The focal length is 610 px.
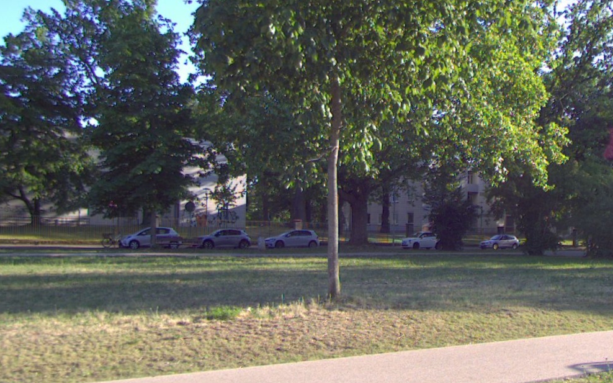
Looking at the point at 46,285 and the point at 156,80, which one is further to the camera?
the point at 156,80

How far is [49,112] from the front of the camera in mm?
50345

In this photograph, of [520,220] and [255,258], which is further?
[520,220]

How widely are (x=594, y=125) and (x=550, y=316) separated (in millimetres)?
35915

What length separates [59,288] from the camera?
440 inches

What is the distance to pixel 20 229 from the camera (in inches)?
1737

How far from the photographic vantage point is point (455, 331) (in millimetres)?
7850

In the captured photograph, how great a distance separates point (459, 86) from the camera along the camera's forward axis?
1014 cm

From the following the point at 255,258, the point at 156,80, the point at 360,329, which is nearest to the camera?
the point at 360,329

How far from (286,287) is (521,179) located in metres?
23.2

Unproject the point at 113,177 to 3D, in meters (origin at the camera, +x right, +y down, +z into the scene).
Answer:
(-8.36, -0.55, 27.90)

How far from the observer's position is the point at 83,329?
6957 millimetres

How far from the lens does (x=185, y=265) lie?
55.8ft

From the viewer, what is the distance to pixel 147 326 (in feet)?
23.7

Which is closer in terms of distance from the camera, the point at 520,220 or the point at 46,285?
the point at 46,285

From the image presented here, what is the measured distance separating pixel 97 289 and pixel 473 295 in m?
6.60

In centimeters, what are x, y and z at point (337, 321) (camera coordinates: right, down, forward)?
(41, 162, 785)

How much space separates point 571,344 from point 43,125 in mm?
48968

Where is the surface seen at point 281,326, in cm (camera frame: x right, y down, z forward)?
(-29, 160, 749)

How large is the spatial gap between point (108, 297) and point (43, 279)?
3786 millimetres

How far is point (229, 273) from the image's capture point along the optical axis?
14919 millimetres

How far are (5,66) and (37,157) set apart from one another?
258 inches

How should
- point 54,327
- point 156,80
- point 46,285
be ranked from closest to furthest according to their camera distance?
point 54,327 → point 46,285 → point 156,80
